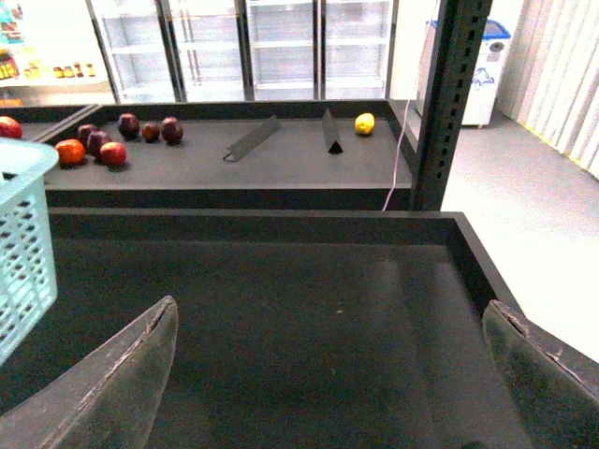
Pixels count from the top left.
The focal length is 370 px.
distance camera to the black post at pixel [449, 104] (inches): 26.0
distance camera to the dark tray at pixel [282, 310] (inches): 25.6
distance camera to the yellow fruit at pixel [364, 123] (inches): 51.9
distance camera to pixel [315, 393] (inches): 20.5
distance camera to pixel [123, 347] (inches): 3.0
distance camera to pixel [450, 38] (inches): 24.4
